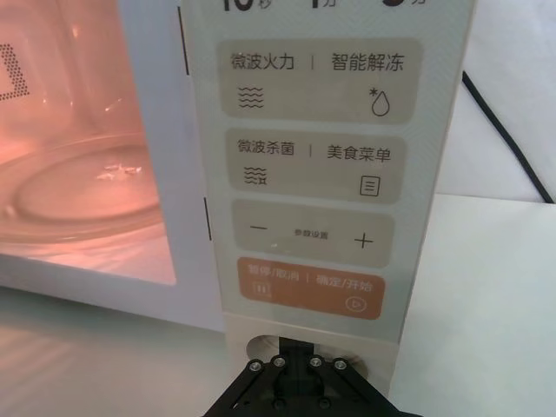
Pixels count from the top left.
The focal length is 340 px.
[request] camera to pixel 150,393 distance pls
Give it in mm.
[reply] About 195 millimetres.
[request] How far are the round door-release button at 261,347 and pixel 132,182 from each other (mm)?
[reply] About 220 millimetres.
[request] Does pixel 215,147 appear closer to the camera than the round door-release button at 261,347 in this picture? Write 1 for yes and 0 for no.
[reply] 1
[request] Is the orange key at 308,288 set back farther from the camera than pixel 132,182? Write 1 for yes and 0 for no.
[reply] 0
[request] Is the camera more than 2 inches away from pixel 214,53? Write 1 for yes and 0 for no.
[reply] 1
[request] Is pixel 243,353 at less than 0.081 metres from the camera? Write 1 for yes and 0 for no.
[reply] 0
